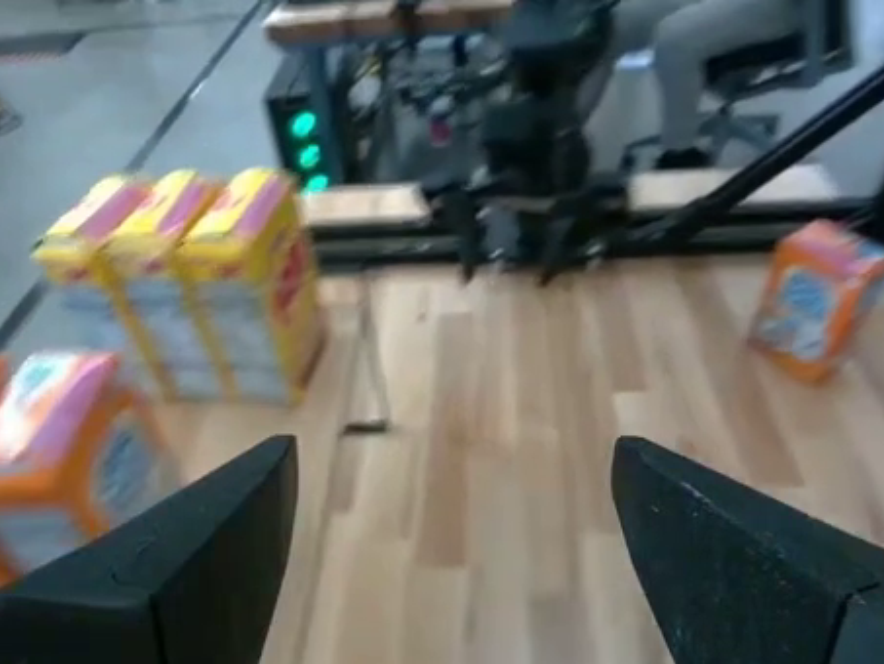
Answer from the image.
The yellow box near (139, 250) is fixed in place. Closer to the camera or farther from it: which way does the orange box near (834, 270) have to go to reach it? closer
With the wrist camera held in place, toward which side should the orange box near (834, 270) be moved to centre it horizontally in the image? left
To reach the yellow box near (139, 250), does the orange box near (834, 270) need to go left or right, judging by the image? left
